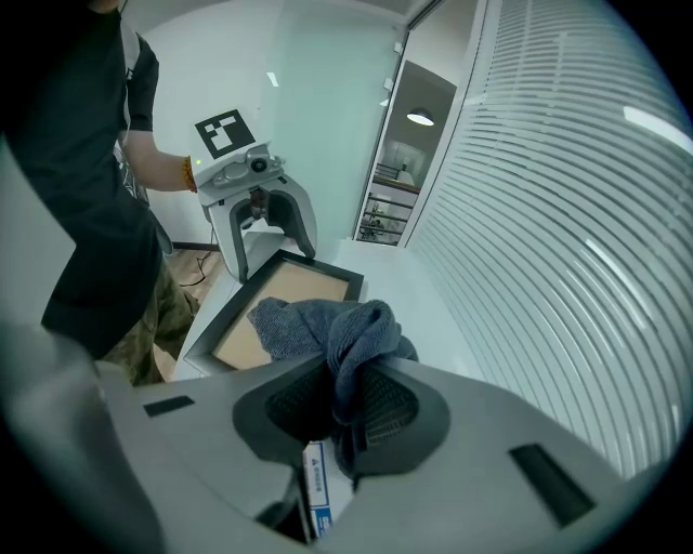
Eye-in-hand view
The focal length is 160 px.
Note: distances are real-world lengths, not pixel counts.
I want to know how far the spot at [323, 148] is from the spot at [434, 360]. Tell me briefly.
Somewhere around 1428 millimeters.
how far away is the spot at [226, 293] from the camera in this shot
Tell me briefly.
About 152 millimeters.
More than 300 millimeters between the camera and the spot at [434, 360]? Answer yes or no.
no
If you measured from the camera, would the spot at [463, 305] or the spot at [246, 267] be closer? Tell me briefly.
Going with the spot at [246, 267].
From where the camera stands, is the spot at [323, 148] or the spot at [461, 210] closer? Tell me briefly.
Should be the spot at [461, 210].
